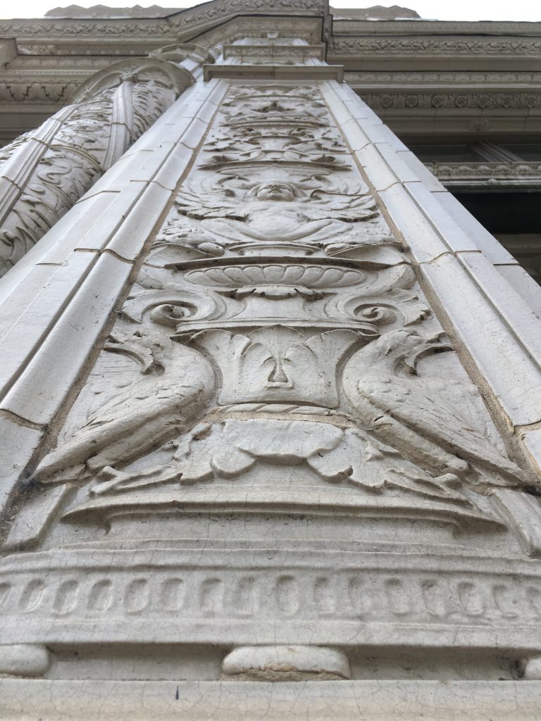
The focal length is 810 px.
Query: Range to the ribbed bowl carving at (275, 276)?
A. 133.9 centimetres B. 91.5 centimetres
Result: A
Query: Range to the carved bird figure at (137, 410)?
A. 46.0 centimetres B. 215.6 centimetres C. 99.6 centimetres
Result: C
Query: Range to the spot at pixel (59, 425)?
A. 99.3 centimetres B. 35.6 centimetres C. 70.6 centimetres D. 50.1 centimetres
Result: A
Query: Range to the spot at pixel (80, 446)?
A. 52.0 centimetres B. 94.9 centimetres
Result: B
